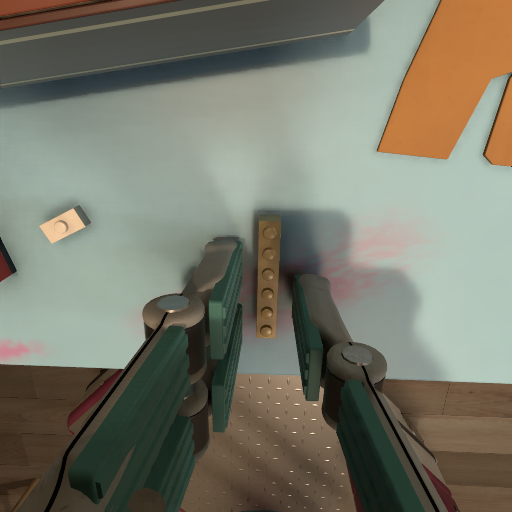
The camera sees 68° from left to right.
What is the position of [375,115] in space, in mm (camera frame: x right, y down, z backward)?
(40, -47, -127)

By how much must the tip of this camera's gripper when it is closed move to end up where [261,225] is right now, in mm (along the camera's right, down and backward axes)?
(-2, -32, -1)

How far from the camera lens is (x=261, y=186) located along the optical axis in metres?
0.137

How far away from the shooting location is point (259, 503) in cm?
91.7

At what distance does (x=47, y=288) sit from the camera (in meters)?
0.155

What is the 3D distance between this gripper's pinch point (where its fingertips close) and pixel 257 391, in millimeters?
715

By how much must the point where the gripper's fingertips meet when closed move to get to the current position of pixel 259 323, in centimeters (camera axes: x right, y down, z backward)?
(-0.2, 0.5, -1.6)

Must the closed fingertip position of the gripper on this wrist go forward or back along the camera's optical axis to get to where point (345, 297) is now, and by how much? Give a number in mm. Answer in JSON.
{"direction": "forward", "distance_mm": 20}

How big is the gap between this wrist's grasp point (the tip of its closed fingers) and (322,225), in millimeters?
41

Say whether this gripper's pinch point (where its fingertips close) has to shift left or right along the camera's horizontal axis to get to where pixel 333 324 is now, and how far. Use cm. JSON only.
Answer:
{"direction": "right", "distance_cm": 1.9}

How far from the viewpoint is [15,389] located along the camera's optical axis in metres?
1.122

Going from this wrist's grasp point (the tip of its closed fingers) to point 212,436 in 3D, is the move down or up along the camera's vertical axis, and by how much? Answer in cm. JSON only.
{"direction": "down", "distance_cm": 38.2}

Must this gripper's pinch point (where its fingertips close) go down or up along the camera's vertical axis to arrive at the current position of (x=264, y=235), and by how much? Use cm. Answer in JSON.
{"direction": "up", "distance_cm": 2.9}

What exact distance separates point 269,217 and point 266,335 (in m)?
0.046

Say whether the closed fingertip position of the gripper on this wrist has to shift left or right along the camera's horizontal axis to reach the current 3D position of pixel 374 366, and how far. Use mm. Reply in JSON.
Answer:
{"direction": "right", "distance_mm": 25}

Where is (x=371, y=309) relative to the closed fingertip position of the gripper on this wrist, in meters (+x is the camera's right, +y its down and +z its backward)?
(0.043, 0.000, -0.023)

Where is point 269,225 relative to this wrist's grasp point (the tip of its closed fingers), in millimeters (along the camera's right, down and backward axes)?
(1, -32, -1)

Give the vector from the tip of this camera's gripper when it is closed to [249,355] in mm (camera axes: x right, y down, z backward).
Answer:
(-7, 22, -33)
